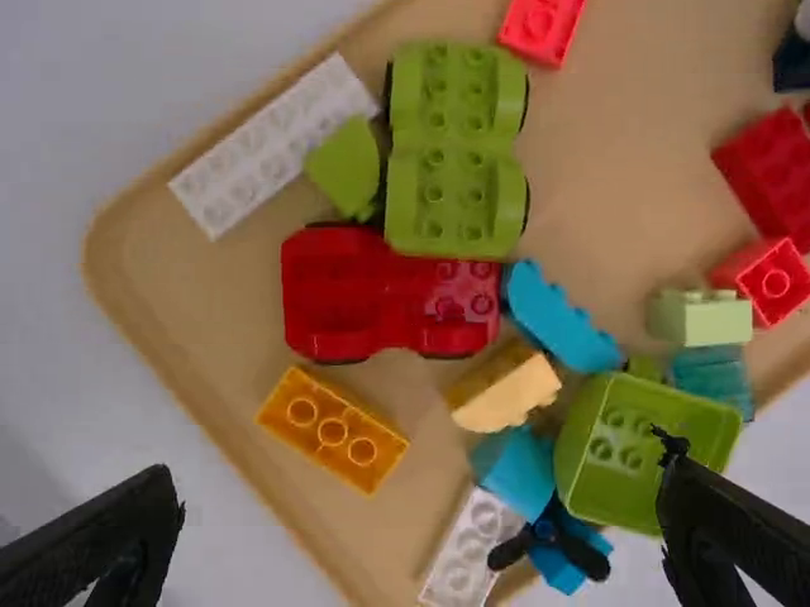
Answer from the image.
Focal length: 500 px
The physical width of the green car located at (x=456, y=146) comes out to 50 mm.
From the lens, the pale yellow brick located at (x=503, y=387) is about 215 mm away.
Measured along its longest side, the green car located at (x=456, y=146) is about 93 mm.
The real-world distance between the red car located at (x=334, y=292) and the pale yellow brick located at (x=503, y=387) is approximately 83 mm.
